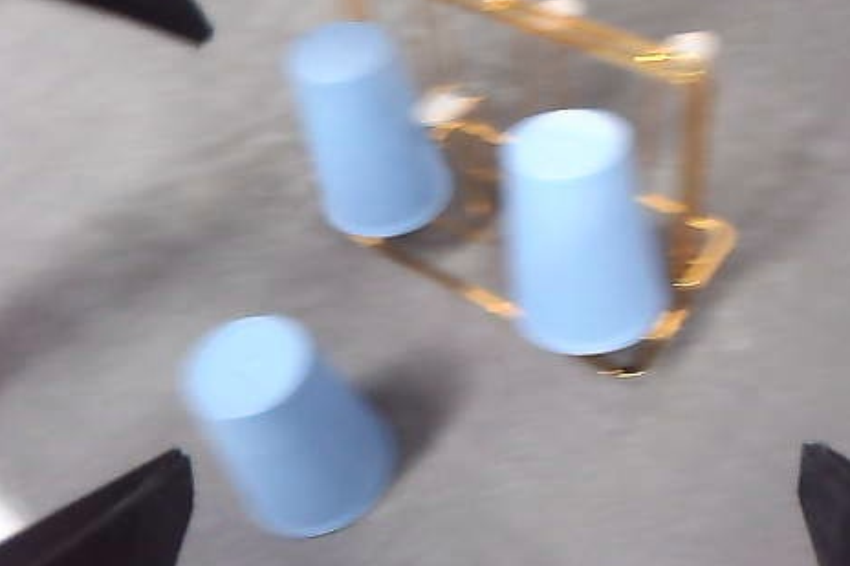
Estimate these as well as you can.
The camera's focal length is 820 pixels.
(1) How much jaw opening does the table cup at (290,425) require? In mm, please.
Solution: approximately 76 mm
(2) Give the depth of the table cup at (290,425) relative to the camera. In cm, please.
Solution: approximately 37.9 cm
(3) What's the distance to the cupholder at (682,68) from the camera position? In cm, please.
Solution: approximately 37.5 cm
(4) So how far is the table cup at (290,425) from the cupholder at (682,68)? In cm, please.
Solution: approximately 24.2 cm
